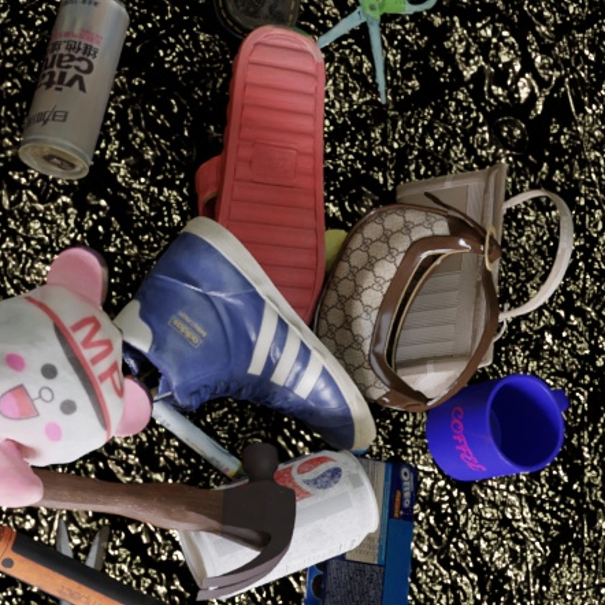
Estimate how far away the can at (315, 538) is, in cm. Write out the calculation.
Edge pixels: (185, 561), (373, 486)
Physical size ≈ 15.0 cm
Size in the image = √((373 - 185)² + (561 - 486)²) = 202 px
Focal length ≈ 1260 px
Distance from the camera = focal length × physical size / size in the image = 1260 × 15.0 / 202 = 93.6 cm
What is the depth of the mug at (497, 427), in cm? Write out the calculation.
Edge pixels: (425, 427), (565, 427)
Physical size ≈ 11.7 cm
Size in the image = 565 - 425 = 140 px
Distance from the camera = focal length × physical size / size in the image = 1260 × 11.7 / 140 = 105.3 cm
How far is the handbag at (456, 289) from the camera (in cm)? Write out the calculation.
Edge pixels: (440, 177), (440, 395)
Physical size ≈ 17.2 cm
Size in the image = 395 - 177 = 218 px
Distance from the camera = focal length × physical size / size in the image = 1260 × 17.2 / 218 = 99.4 cm
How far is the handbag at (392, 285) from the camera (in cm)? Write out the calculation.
Edge pixels: (407, 203), (407, 410)
Physical size ≈ 16.0 cm
Size in the image = 410 - 203 = 207 px
Distance from the camera = focal length × physical size / size in the image = 1260 × 16.0 / 207 = 97.4 cm
